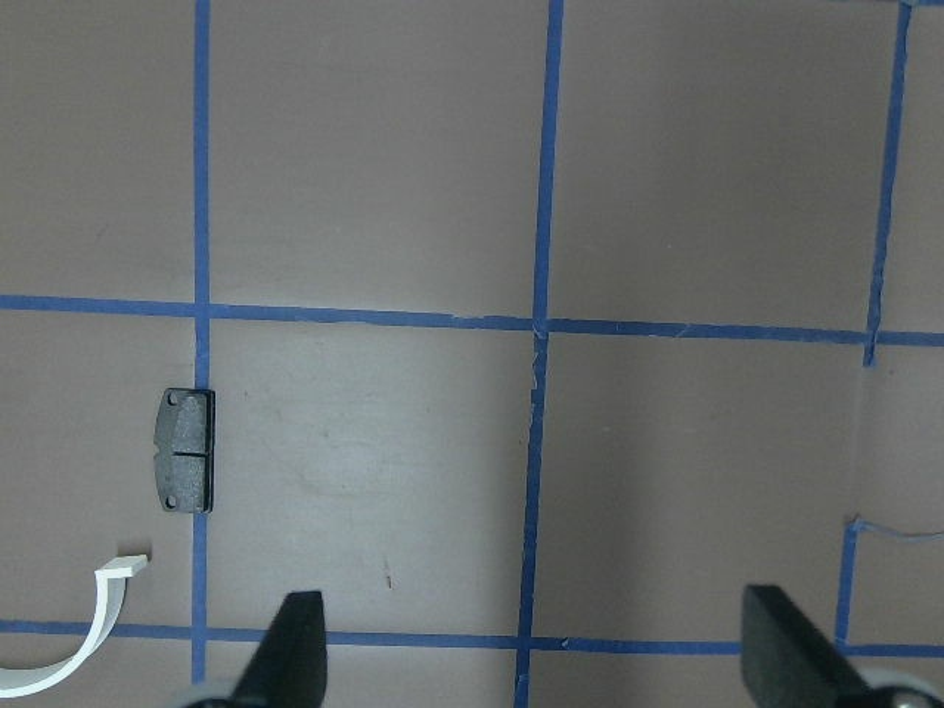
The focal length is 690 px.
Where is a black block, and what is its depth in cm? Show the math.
Position in the image: (186, 449)
Opposite edges: (184, 388), (184, 512)
Apparent span = 512 - 388 = 124 px
True span ≈ 9.0 cm
Depth = focal length * true span / apparent span = 690 * 9.0 / 124 = 50.1 cm
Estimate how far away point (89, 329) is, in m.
0.49
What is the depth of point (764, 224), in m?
0.49
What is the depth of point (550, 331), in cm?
49.7
